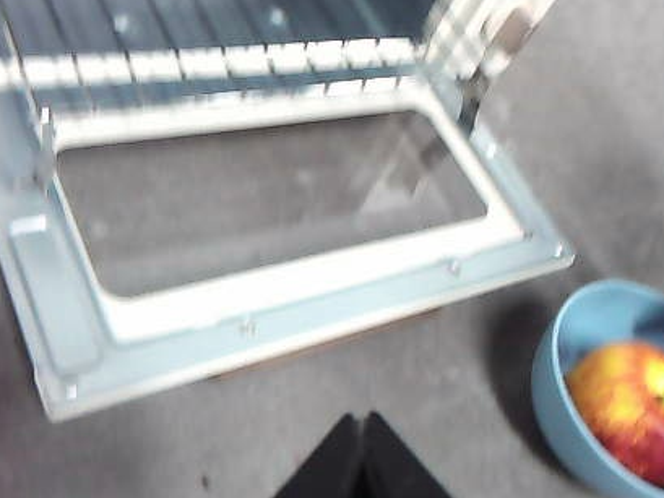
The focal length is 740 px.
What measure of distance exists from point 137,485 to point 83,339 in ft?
0.225

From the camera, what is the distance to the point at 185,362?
1.011ft

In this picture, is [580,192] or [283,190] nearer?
[283,190]

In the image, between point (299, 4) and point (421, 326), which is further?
point (299, 4)

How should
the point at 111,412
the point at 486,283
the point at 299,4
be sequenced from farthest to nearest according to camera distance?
the point at 299,4
the point at 486,283
the point at 111,412

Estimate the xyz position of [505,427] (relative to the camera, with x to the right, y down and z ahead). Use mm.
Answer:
(95, 98, 399)

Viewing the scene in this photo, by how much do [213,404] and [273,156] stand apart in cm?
16.5

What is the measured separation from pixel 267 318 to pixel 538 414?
159 mm

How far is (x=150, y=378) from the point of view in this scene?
0.978ft

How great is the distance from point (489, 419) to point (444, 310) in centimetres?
6.8

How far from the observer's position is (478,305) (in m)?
0.441

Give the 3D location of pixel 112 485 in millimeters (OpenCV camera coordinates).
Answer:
(-91, 99, 313)

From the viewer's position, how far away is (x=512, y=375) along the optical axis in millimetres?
421

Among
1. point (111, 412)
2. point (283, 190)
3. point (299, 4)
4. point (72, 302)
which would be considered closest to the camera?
point (72, 302)

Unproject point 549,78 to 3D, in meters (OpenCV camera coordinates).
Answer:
(0.179, -0.140, 0.602)

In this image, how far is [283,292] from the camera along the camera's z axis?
0.347 m

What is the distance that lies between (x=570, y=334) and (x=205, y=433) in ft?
0.704

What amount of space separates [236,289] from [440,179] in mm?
203

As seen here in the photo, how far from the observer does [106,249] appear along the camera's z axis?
373mm

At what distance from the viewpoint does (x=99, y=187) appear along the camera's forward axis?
1.286 feet

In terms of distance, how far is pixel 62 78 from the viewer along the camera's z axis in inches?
14.15

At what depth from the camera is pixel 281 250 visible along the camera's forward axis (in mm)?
410

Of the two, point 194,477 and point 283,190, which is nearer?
point 194,477
